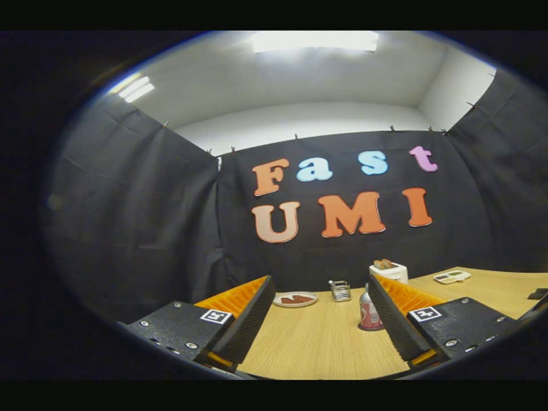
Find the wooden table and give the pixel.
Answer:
[316,342]

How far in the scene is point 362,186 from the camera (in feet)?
2.957

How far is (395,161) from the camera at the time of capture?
0.856m

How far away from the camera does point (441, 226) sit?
0.682 metres

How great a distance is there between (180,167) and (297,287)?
1.030m

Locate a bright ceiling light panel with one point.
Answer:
(315, 41)

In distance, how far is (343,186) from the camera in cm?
94.1

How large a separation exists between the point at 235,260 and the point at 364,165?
3.224ft

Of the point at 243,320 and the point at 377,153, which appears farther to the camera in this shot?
the point at 377,153

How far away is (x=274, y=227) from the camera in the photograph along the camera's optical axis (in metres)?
1.045

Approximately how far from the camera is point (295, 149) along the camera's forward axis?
3.639ft

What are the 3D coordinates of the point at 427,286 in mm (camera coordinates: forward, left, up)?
(525, -642, -410)

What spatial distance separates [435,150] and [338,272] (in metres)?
1.022

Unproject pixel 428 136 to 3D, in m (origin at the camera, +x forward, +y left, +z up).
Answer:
(0.799, -0.939, 0.533)

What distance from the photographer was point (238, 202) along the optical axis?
1164mm

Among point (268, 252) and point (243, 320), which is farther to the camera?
point (268, 252)

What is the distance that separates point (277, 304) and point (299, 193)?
0.666 metres

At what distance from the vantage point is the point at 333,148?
1.019m
